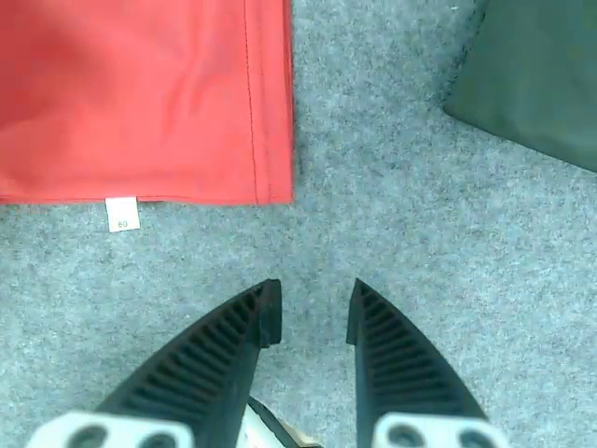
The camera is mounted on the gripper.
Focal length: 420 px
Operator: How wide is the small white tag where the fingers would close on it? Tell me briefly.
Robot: Somewhere near 16 millimeters.
